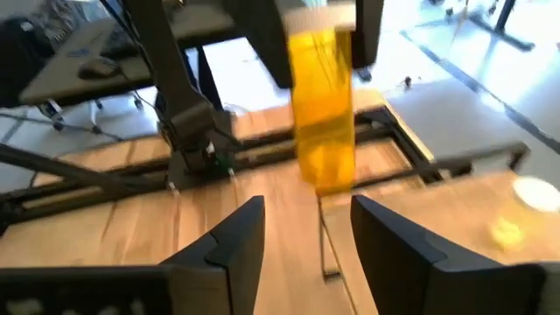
### Can you tell how far the orange-yellow medicine bottle at (323, 105) is from the camera, in mm? Digits only.
135

### I'm trying to figure out if the spot at pixel (508, 54) or the spot at pixel (102, 246) is closer to the camera. Which?
spot at pixel (102, 246)

### Say the depth of the spot at pixel (238, 48). In mm, please. Digits only.
2999

